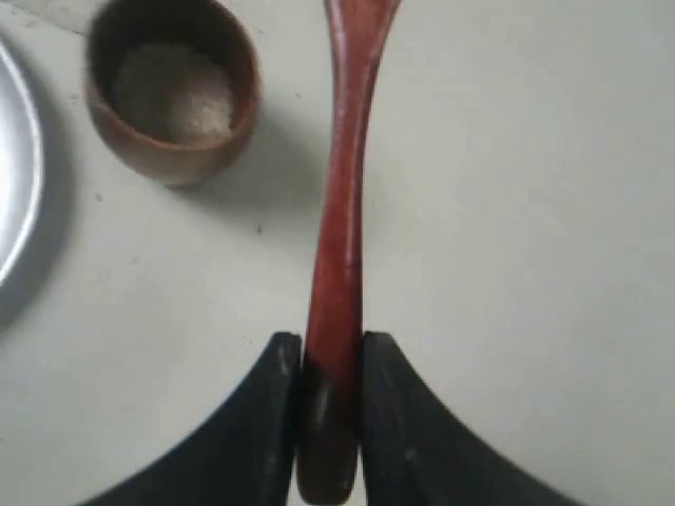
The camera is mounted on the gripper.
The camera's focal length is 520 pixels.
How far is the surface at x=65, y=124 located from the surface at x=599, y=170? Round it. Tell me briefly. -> ~34 cm
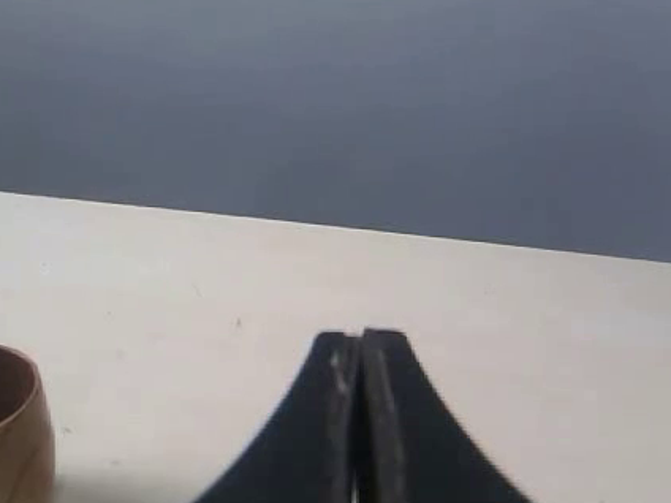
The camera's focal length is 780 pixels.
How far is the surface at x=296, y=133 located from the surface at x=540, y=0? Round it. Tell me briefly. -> ~32 cm
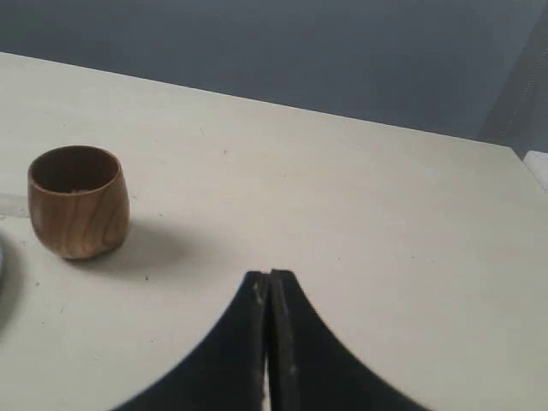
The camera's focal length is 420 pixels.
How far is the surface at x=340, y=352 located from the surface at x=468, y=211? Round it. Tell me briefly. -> ~50 cm
